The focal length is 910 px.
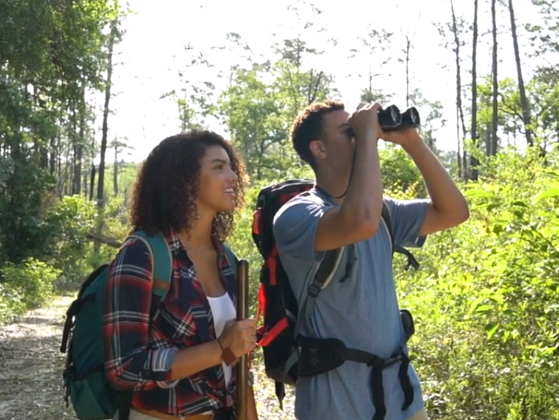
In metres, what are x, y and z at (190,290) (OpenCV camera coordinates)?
(-0.25, 0.23, 2.60)

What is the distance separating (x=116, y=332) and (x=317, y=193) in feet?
2.18

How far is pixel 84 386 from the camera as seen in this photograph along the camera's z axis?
2.55m

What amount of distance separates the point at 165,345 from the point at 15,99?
1163cm

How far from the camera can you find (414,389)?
2.40 meters

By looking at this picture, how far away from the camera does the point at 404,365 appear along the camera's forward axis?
2398mm

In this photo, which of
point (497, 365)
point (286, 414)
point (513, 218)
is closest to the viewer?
point (513, 218)

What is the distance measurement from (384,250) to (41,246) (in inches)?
1154

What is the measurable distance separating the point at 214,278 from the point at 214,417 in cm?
40

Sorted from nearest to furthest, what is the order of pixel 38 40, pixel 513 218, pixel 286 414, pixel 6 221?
1. pixel 513 218
2. pixel 286 414
3. pixel 38 40
4. pixel 6 221

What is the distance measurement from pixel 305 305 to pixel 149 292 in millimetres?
436

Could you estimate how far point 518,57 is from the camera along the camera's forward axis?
34.6 m

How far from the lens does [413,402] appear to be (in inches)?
94.7

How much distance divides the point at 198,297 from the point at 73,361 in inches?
15.4

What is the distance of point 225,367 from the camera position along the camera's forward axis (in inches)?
105

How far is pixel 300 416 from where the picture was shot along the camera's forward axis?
241cm

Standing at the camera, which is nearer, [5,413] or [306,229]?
[306,229]

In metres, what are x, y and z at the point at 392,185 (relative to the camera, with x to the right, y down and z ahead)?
(2.54, -0.56, 20.28)

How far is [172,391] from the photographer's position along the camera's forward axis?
101 inches

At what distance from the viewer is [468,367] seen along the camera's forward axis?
5.26 m

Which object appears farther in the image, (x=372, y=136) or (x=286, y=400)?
(x=286, y=400)

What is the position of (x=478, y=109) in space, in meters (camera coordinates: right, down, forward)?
(9.70, -4.88, 43.54)

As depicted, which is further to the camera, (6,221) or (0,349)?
(6,221)
